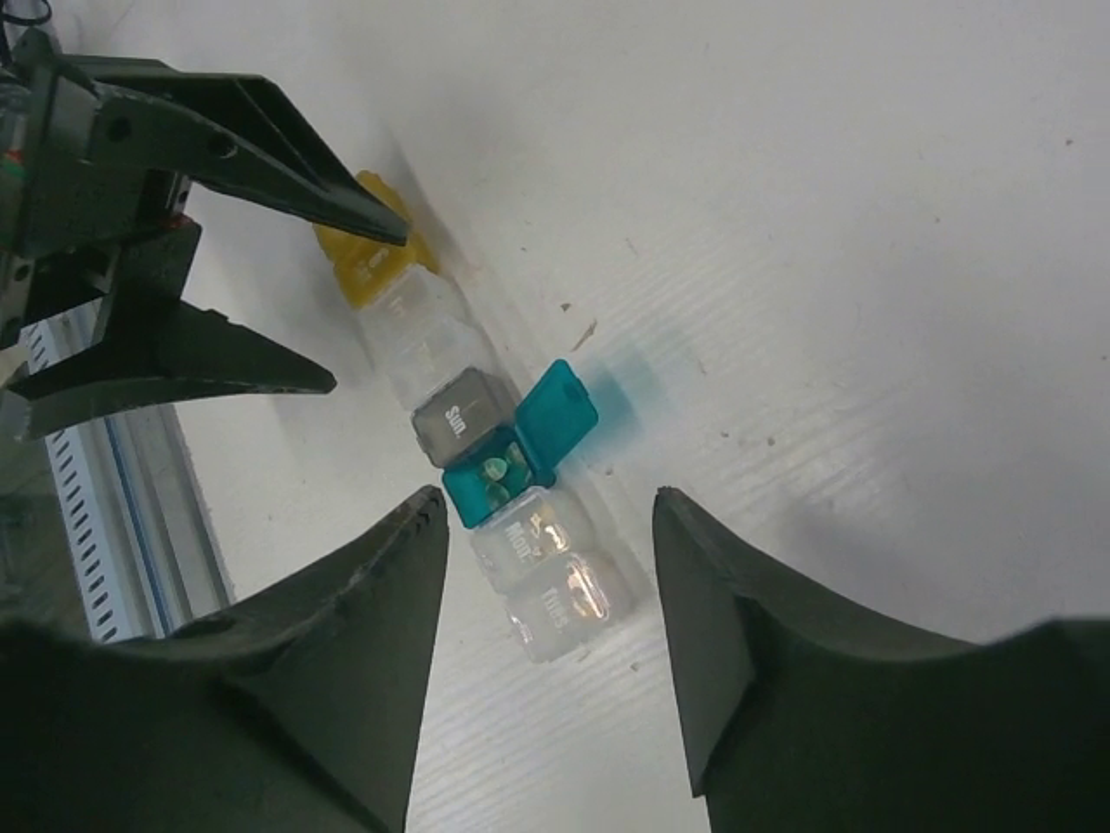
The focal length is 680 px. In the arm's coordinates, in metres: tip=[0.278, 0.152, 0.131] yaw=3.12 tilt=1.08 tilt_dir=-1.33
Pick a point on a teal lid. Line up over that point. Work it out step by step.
Teal lid: pixel (557, 415)
Where the gripper would land: (690, 506)
Offset right in the image ≈ -0.039 m
Offset up in the image ≈ 0.032 m
Image right, in the arm's axes = (cos(yaw), sin(yaw)) = (cos(3.12), sin(3.12)) = (-1.000, 0.022)
Image up, in the arm's axes = (-sin(yaw), cos(yaw)) = (-0.022, -1.000)
Move = offset right × image right + offset up × image up = -0.039 × (-1.000, 0.022) + 0.032 × (-0.022, -1.000) = (0.038, -0.033) m
New position = tip + move = (0.278, 0.152) + (0.038, -0.033) = (0.316, 0.119) m
Length of the move = √(0.038² + (-0.033)²) = 0.050 m
Lined up before moving (within 0.02 m)? 0.050 ≥ 0.02, so no
